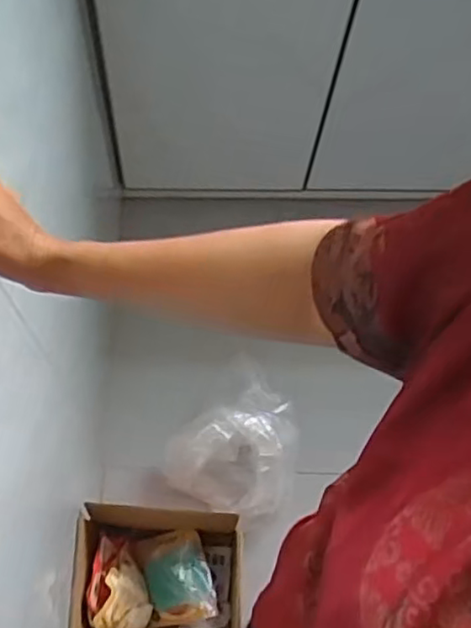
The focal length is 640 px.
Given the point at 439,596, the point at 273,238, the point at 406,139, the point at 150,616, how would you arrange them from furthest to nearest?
the point at 406,139 > the point at 150,616 > the point at 273,238 > the point at 439,596

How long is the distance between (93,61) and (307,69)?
439mm

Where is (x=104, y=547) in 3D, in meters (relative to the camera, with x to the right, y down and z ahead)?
(-0.274, 0.490, 1.282)

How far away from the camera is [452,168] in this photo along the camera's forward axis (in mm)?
1667

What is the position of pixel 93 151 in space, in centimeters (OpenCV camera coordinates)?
(-33.7, -37.9, 151.9)

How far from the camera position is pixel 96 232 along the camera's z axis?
68.23 inches

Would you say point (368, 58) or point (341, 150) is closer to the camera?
point (368, 58)

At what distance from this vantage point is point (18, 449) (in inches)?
48.23

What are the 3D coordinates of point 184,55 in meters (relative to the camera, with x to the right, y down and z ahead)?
(-0.107, -0.514, 1.334)

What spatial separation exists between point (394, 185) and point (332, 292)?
4.571 feet

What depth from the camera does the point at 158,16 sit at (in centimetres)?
123.2

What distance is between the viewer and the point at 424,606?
0.268 m

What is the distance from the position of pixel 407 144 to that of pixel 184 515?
1.026 meters

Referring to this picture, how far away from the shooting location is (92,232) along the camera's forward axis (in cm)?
172.8

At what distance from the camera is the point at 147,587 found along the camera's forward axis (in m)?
1.277

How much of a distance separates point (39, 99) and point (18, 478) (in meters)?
0.778

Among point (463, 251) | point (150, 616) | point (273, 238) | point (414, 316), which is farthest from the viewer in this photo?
point (150, 616)

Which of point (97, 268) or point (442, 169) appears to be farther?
point (442, 169)

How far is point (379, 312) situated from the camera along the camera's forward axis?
377mm

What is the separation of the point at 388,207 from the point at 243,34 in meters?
0.700

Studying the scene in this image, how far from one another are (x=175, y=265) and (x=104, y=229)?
1284 mm

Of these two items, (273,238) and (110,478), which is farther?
(110,478)

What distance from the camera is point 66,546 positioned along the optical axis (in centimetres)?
122.9
